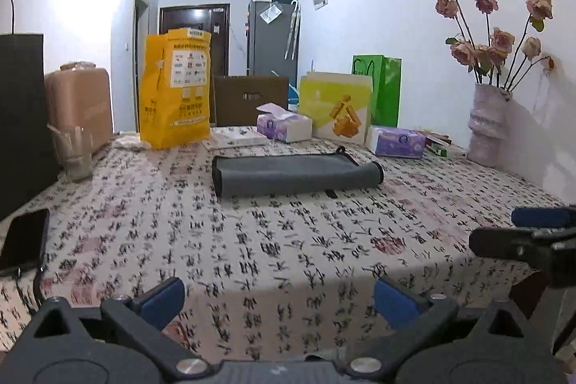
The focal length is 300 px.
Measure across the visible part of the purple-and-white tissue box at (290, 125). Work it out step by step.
Real size ~ 16.2 cm
Endpoints: (257, 117), (312, 131)
Size in pixels = sqrt((312 - 257)**2 + (131 - 117)**2) = 57 px
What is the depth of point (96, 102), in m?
0.65
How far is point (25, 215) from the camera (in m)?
0.34
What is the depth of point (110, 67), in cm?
234.6
